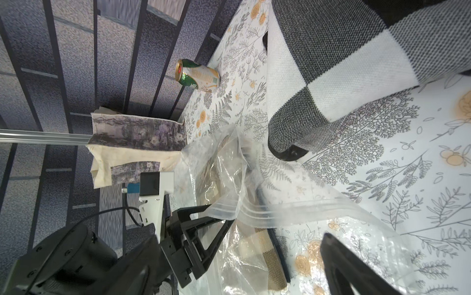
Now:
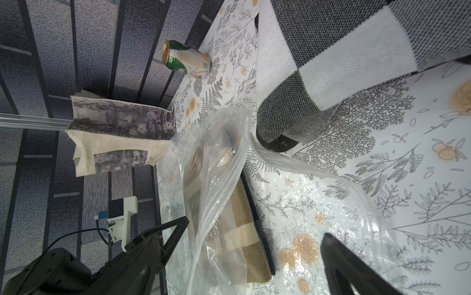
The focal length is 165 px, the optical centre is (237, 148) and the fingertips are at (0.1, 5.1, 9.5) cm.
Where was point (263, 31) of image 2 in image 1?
[272, 51]
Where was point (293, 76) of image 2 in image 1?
[302, 91]
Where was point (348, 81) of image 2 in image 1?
[354, 95]
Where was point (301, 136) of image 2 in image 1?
[311, 145]
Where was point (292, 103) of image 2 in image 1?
[302, 116]
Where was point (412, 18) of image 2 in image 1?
[410, 40]
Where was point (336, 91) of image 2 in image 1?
[344, 105]
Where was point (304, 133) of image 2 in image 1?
[314, 142]
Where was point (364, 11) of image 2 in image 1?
[366, 34]
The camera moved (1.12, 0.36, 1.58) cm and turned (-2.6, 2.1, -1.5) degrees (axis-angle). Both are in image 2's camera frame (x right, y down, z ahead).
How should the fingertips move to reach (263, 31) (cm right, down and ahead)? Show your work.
Same point in image 1: (272, 51)
Lens distortion: small
With the camera's turn undone = (272, 51) rotated by (2.6, -2.1, 1.5) degrees = (269, 42)
Parallax in y = 42 - 31 = 11 px
Pixels from centre = 42 - 148 = -106 px
Depth = (focal length * move down - pixels from centre * move ahead) / parallax = (165 * 0.36 - (-106) * 1.58) / 11 = (59.4 - (-167.48)) / 11 = 226.88 / 11 = 20.6 cm
Right of the camera: about 3.2 cm
Down from the camera: about -13.7 cm
From the fingertips = (right, down, depth) - fingertips = (3.2, -13.7, 20.6) - (0.1, 5.1, 9.5) = (3.1, -18.8, 11.1) cm
Between the fingers? no
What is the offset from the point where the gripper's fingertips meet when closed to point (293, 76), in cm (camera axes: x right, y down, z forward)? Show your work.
Same point in image 1: (302, 91)
Lens distortion: small
With the camera's turn undone = (302, 91) rotated by (2.6, -2.1, 1.5) degrees = (298, 85)
Parallax in y = 85 - 76 = 9 px, too small to triangulate
Depth: about 18.1 cm
Right of the camera: about 6.1 cm
Down from the camera: about -7.4 cm
From the fingertips = (right, down, depth) - fingertips = (6.1, -7.4, 18.1) - (0.1, 5.1, 9.5) = (6.0, -12.5, 8.6) cm
Between the fingers? no
